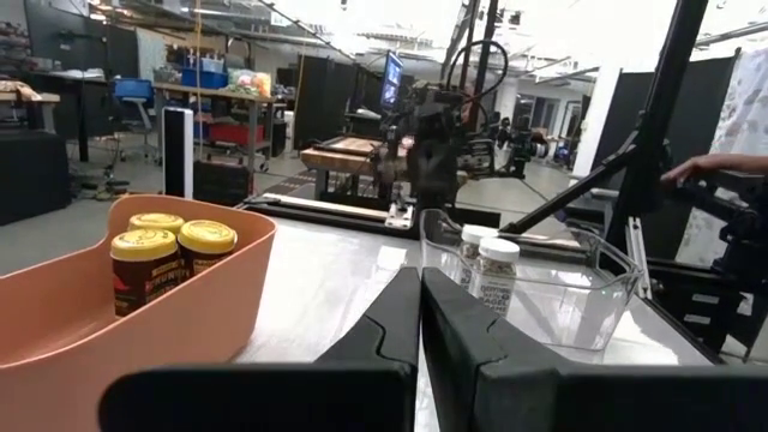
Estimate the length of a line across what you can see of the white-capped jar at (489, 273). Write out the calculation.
Physical size ≈ 4.2 cm
Edge pixels: (475, 271), (514, 279)
Size in pixels = √((514 − 475)² + (279 − 271)²) = 40 px
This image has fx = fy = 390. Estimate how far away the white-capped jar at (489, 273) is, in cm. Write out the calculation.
Distance from the camera = focal length × physical size ÷ size in pixels = 390 × 4.2 ÷ 40 = 41.0 cm
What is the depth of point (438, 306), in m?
0.08
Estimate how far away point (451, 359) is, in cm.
7.3
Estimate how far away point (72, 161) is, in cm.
398.1
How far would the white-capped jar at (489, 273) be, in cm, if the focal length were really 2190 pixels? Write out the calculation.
Distance from the camera = focal length × physical size ÷ size in pixels = 2190 × 4.2 ÷ 40 = 229.9 cm
